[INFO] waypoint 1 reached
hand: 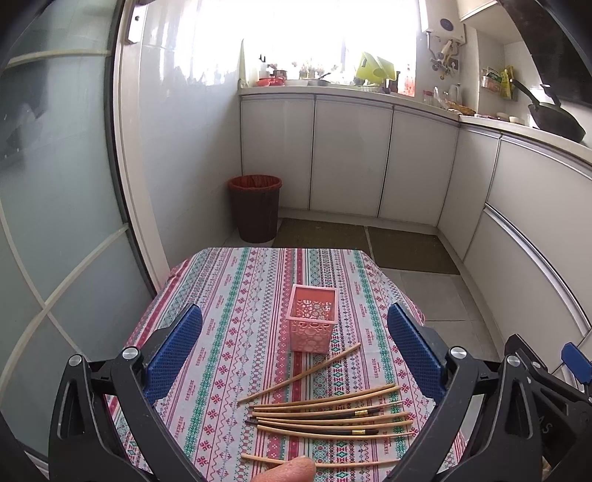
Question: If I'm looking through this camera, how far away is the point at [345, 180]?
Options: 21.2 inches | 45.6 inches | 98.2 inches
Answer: 45.6 inches

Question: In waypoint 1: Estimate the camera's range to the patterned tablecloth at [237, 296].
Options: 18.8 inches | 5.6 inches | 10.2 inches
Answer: 18.8 inches

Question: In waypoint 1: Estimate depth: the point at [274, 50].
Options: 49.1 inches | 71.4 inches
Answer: 49.1 inches

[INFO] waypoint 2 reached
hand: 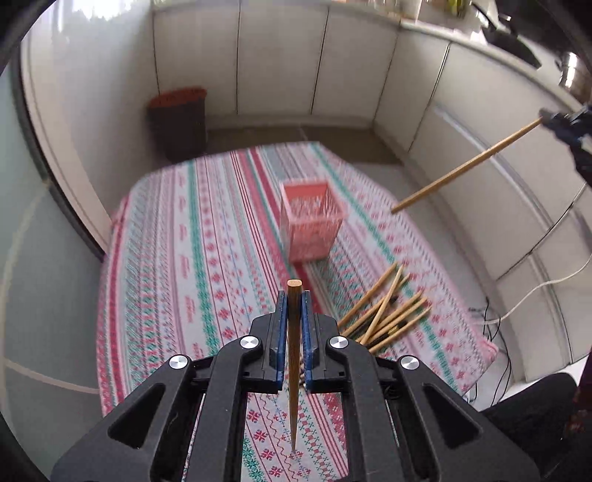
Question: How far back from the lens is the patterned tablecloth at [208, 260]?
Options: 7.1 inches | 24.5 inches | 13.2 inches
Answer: 13.2 inches

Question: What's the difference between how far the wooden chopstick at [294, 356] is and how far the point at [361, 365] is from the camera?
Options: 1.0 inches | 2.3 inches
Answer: 2.3 inches

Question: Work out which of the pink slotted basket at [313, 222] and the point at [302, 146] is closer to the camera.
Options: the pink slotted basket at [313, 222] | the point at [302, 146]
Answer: the pink slotted basket at [313, 222]

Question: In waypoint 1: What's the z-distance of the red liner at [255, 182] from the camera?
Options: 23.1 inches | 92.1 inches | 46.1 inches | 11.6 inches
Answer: 46.1 inches

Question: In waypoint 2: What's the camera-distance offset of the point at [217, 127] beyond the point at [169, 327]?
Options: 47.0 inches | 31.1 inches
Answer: 31.1 inches

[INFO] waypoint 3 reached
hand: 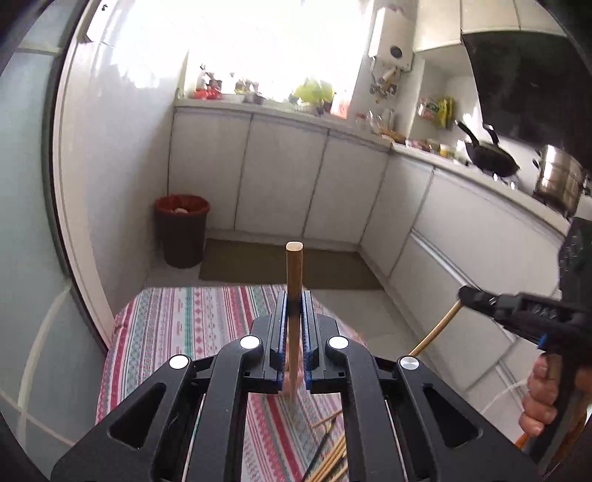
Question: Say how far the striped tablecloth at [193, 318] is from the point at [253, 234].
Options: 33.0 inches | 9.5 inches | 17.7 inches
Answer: 33.0 inches

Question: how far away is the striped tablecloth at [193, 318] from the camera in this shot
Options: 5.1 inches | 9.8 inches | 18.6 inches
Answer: 18.6 inches

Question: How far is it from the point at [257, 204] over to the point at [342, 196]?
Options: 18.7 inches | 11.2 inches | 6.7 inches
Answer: 18.7 inches

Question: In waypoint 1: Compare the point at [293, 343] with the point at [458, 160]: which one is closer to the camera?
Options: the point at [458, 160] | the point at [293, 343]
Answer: the point at [293, 343]

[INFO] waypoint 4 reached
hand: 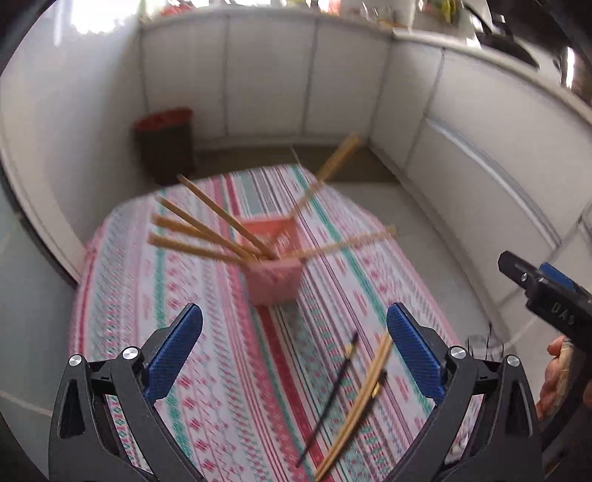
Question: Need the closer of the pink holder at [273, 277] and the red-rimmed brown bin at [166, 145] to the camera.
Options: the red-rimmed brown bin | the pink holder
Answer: the pink holder

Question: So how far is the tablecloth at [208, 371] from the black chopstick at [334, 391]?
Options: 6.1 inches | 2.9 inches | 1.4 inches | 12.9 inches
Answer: 6.1 inches

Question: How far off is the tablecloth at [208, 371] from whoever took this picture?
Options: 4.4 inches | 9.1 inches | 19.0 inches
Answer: 9.1 inches

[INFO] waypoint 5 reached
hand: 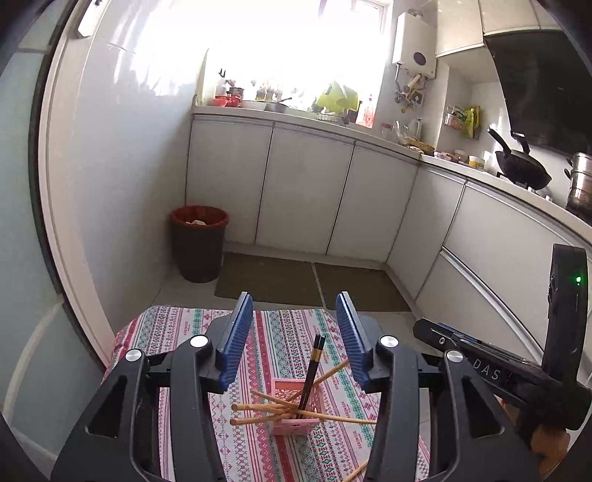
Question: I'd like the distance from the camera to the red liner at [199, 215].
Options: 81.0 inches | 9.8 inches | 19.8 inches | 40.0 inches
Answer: 40.0 inches

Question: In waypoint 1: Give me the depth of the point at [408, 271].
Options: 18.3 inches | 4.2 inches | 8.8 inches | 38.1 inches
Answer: 38.1 inches

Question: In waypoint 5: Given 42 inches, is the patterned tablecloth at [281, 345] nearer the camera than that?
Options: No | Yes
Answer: Yes

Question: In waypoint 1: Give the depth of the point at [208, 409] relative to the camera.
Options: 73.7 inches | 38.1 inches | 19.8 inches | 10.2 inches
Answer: 10.2 inches

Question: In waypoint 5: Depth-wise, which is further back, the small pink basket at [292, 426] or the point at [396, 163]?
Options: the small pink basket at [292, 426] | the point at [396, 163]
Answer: the point at [396, 163]

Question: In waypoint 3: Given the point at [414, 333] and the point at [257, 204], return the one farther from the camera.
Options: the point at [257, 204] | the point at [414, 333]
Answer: the point at [257, 204]

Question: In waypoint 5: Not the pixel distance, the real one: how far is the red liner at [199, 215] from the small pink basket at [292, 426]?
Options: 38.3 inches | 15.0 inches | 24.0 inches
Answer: 38.3 inches

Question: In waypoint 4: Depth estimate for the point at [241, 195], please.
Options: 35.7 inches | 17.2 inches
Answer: 17.2 inches

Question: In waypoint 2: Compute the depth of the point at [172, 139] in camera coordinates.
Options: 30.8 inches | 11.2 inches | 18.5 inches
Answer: 30.8 inches

